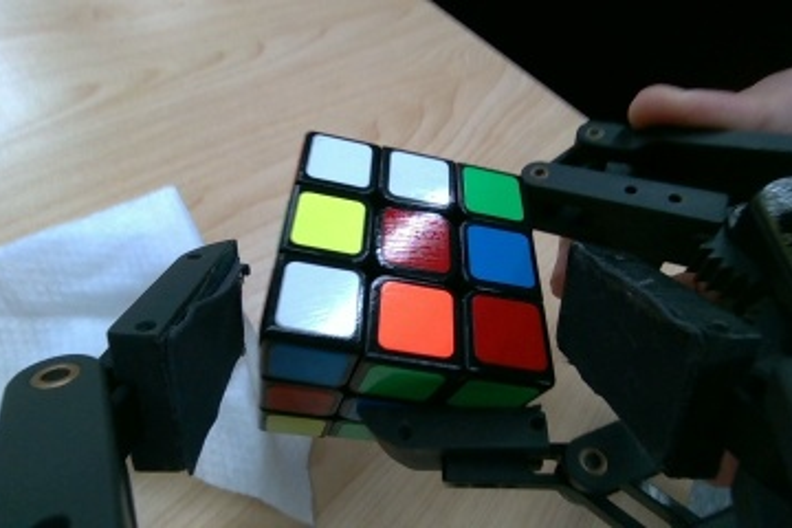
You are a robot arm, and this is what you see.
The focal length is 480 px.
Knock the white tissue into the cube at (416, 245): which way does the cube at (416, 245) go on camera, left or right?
Right.
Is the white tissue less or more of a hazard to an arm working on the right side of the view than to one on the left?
Less.
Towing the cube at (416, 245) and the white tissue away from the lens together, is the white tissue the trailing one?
No.
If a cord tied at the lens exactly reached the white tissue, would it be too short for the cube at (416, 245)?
No.
